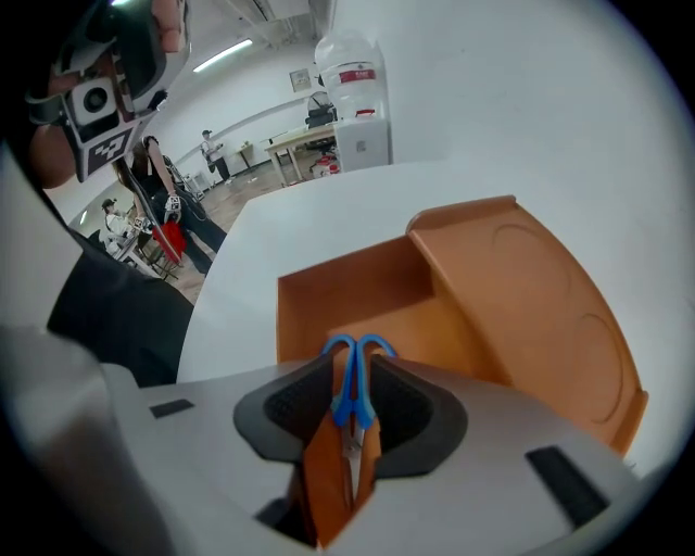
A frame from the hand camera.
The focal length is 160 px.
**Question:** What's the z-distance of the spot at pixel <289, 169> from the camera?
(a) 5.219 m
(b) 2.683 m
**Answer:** b

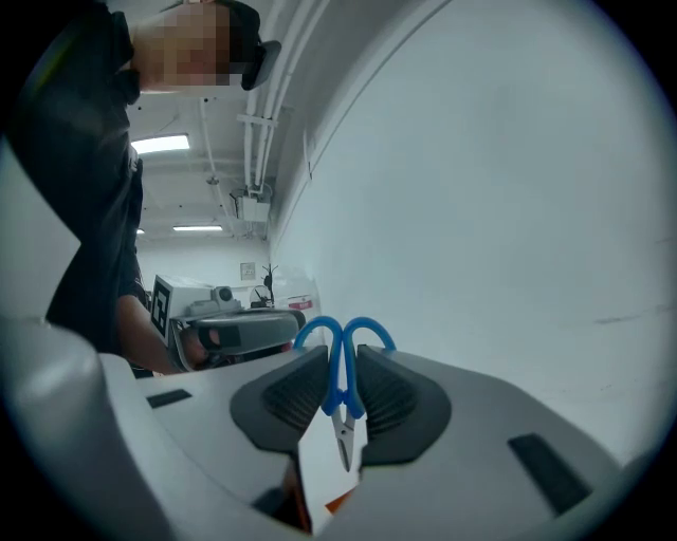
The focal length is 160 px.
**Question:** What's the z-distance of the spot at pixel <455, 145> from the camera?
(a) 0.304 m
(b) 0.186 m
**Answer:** a

